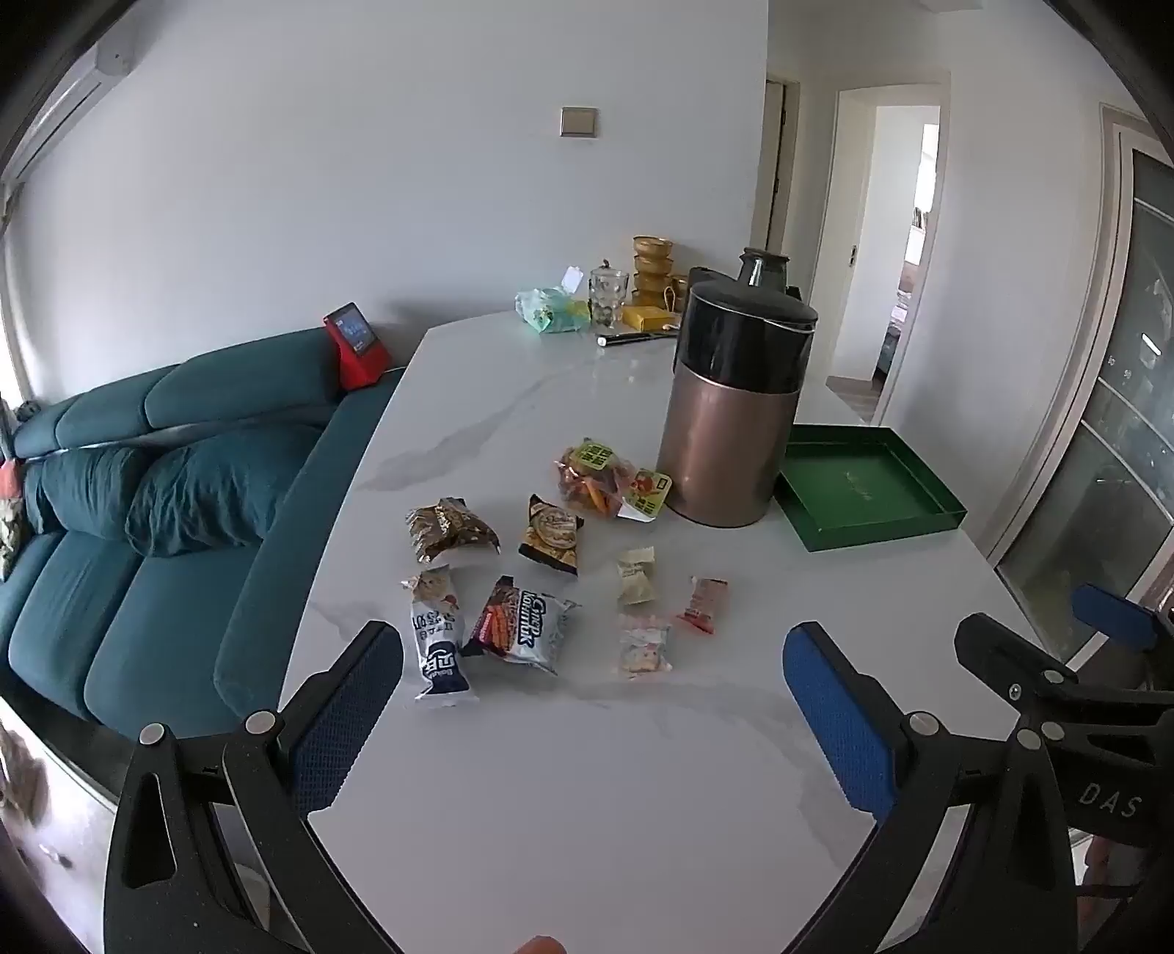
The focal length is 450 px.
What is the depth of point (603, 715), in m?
0.315
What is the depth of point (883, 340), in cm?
271.0
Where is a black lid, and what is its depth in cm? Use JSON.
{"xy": [743, 336], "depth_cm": 36.0}
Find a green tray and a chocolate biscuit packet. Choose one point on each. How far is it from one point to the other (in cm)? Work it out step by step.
Green tray: pixel (850, 485), depth ≈ 55.7 cm
Chocolate biscuit packet: pixel (552, 531), depth ≈ 43.4 cm
Offset across the image ≈ 40.5 cm
Depth offset = 55.7 − 43.4 = 12.3 cm
Straight-line distance = √(offset across the image² + depth offset²) = √(40.5² + 12.3²) = 42.3 cm
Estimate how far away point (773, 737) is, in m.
0.296
